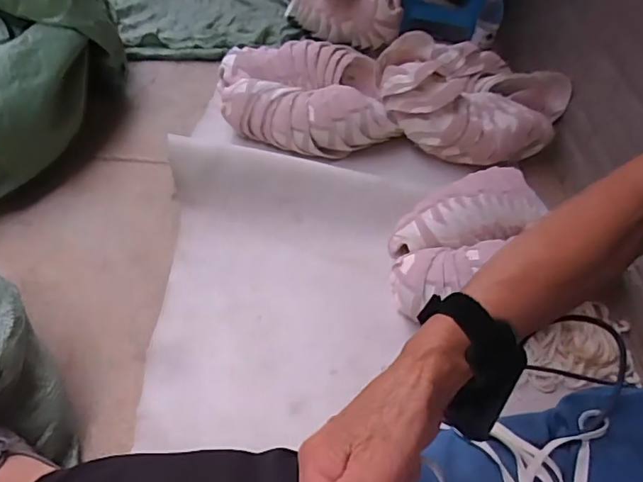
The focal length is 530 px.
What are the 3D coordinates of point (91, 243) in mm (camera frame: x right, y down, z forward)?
(-433, 5, 1021)

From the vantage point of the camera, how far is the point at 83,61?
1184 mm

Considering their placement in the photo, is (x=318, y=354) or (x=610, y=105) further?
(x=610, y=105)

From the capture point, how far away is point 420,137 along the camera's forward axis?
47.46 inches

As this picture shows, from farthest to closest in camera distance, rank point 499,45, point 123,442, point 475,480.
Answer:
point 499,45
point 123,442
point 475,480

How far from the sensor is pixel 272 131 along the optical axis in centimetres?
120.9

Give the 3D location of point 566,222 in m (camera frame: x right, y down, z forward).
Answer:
(0.163, -0.012, 0.340)

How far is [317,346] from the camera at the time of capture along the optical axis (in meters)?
0.896

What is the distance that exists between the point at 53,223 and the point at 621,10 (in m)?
1.186

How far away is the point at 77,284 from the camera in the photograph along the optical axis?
957 mm

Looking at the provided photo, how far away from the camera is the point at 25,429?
26.77 inches

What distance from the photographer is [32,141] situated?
3.542ft

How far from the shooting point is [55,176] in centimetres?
113.5

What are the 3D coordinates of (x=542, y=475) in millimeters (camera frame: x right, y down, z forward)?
(161, 172, 375)

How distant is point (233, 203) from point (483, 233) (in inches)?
19.05

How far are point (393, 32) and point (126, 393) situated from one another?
3.814ft

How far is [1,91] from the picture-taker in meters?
1.000

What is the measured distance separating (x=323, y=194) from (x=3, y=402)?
0.638 m

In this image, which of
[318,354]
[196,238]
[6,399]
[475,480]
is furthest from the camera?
[196,238]

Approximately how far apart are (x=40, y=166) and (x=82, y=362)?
477mm

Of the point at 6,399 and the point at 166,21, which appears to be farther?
the point at 166,21

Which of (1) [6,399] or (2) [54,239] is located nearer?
(1) [6,399]

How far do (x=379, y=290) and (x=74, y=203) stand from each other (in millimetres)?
632
